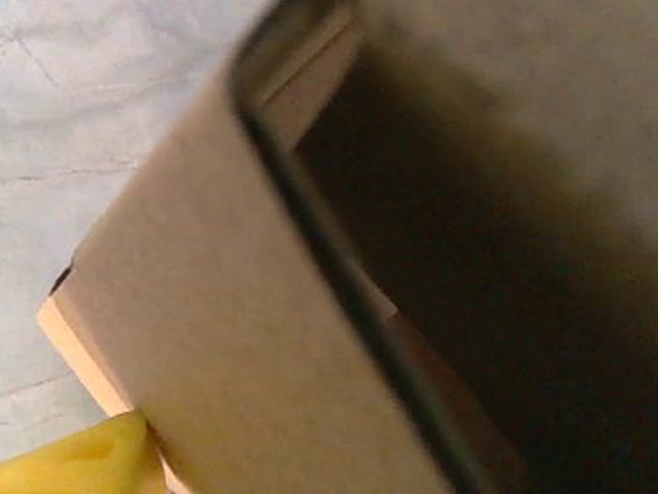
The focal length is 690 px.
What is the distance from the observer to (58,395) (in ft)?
0.505

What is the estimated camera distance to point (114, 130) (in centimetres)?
17.0

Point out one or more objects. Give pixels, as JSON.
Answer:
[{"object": "folded cardboard wall", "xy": [236, 353]}]

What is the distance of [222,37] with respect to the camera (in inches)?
7.26

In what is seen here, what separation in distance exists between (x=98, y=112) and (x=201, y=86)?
0.028 metres

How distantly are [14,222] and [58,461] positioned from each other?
9.8cm

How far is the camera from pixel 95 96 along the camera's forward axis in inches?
6.72

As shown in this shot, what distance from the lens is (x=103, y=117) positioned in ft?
0.558

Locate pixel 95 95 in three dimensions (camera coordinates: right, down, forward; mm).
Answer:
(-60, -39, 171)

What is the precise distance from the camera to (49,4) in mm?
172

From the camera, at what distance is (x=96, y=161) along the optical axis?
0.167m

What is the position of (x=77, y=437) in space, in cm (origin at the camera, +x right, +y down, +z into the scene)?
(-3.1, 2.3, 8.3)

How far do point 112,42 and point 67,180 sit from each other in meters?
0.040

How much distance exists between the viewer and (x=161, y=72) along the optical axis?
0.177 m
